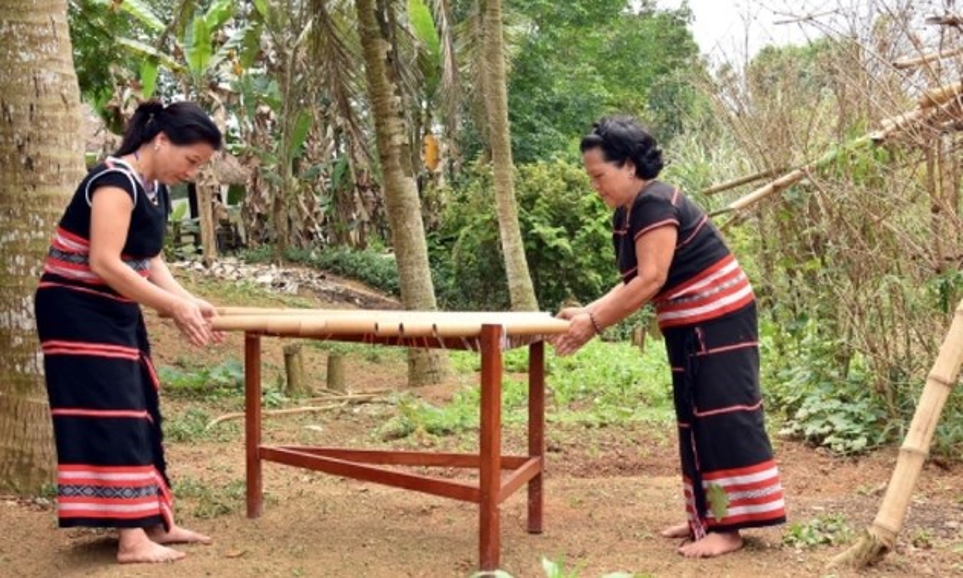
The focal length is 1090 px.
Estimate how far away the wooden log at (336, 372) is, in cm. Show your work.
Opposite edges: (336, 351), (336, 392)
Real span ≈ 33.6 cm
Span in the image = 392 − 351 = 41 px
Depth = focal length × real span / span in the image = 1090 × 33.6 / 41 = 893.3 cm
